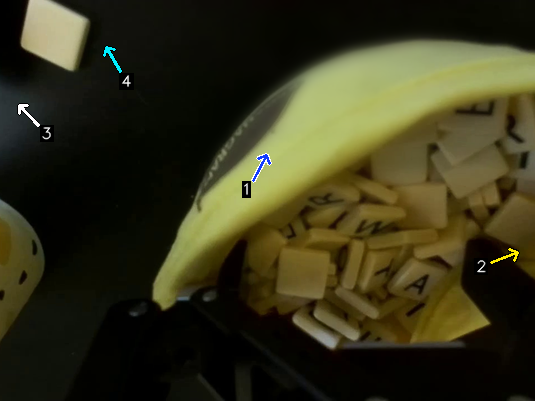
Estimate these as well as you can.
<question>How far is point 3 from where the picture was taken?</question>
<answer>0.154 metres</answer>
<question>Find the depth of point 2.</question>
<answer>0.142 metres</answer>
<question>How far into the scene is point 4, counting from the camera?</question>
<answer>0.144 metres</answer>
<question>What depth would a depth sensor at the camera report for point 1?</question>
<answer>0.114 metres</answer>
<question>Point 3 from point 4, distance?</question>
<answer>0.041 metres</answer>
